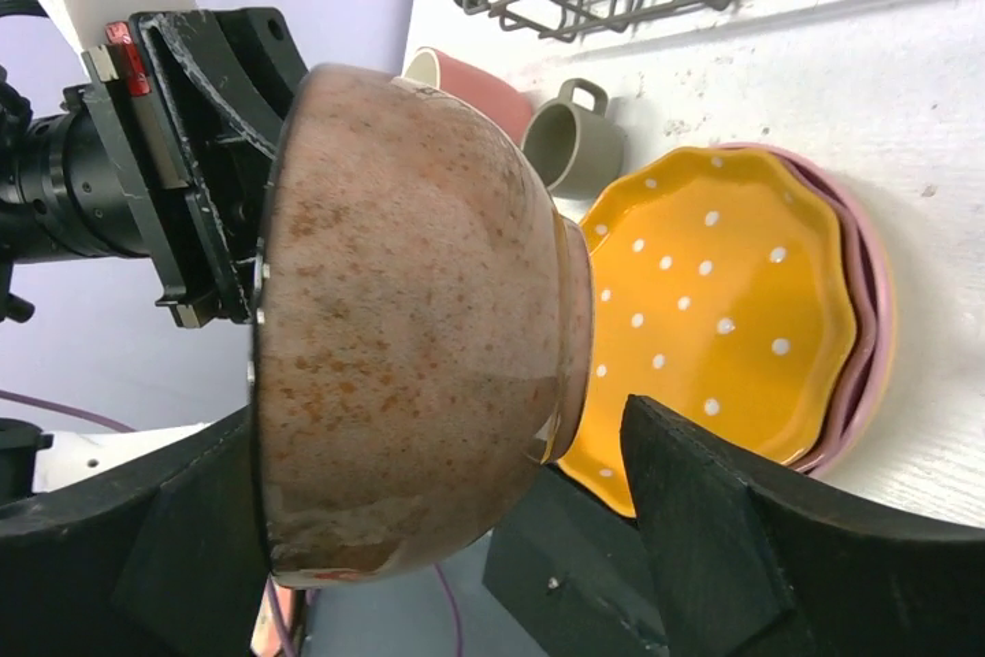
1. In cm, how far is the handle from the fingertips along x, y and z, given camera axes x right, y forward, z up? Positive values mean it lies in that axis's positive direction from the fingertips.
(7.8, 26.5, 18.9)
